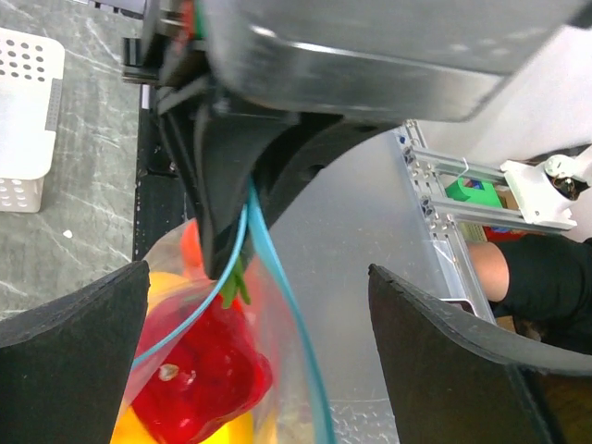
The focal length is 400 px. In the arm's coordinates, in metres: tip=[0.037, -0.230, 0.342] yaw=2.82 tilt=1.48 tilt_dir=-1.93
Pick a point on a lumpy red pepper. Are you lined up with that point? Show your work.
Lumpy red pepper: at (210, 383)
Spot straight below the gripper: (218, 317)
Error right in the image ≈ 0.003 m
Error up in the image ≈ -0.028 m
Image right, in the arm's axes = (cos(yaw), sin(yaw)) = (cos(2.82), sin(2.82)) = (-0.949, 0.316)
Image up, in the arm's axes = (-sin(yaw), cos(yaw)) = (-0.316, -0.949)
Move = error right × image right + error up × image up = 0.003 × (-0.949, 0.316) + (-0.028) × (-0.316, -0.949) = (0.006, 0.028) m
New position = tip + move = (0.037, -0.230) + (0.006, 0.028) = (0.043, -0.202) m
Distance to move = √(0.006² + 0.028²) = 0.029 m
Lined up (within 0.02 m)? 0.029 ≥ 0.02, so no
